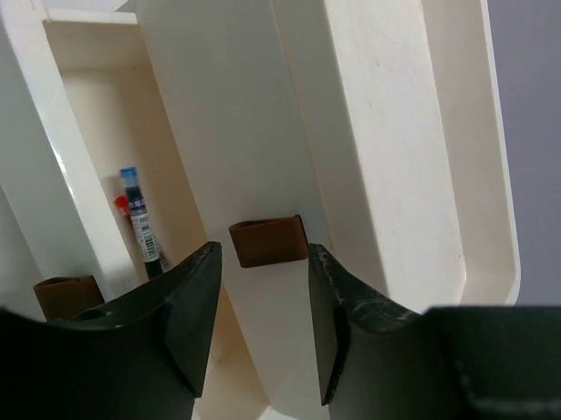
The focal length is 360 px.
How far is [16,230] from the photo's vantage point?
250 millimetres

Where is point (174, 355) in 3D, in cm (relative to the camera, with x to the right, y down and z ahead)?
(-1.9, 2.7, 6.5)

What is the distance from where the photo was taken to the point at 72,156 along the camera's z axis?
5.62 inches

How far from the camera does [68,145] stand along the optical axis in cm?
14.2

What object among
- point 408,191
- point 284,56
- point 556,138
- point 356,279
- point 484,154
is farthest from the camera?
point 556,138

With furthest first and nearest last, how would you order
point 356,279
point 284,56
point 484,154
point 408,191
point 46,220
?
1. point 484,154
2. point 408,191
3. point 46,220
4. point 284,56
5. point 356,279

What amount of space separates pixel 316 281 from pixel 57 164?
0.112 metres

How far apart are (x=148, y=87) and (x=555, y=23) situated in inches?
19.29

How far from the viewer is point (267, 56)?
0.136 m

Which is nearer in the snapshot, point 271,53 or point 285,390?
point 271,53

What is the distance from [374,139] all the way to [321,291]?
7.6cm

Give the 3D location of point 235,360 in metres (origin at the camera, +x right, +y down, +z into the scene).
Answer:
(-0.031, 0.103, 0.244)

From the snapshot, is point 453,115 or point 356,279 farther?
point 453,115

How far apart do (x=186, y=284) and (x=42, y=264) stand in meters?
0.124

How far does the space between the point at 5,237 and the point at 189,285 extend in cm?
22.0

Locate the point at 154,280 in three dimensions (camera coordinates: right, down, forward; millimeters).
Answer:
(-35, 20, 99)

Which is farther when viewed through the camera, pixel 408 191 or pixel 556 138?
pixel 556 138

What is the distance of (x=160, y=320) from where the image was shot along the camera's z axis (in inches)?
2.75

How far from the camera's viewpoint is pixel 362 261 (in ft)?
0.476

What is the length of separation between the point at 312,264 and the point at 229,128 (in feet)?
0.252

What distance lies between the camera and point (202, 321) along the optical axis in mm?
88

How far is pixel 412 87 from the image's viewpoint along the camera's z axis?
0.219m

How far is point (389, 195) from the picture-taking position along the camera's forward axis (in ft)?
0.563
